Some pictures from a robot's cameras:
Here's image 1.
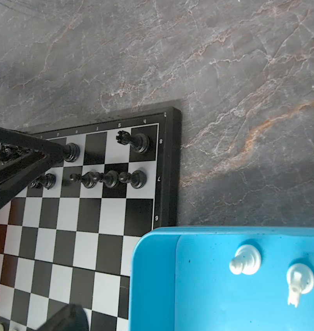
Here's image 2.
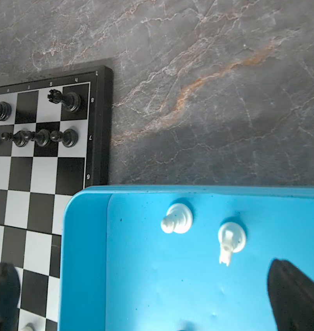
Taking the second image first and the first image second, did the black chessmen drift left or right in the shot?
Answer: right
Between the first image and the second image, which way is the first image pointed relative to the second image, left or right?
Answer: left
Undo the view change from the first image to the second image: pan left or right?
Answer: left
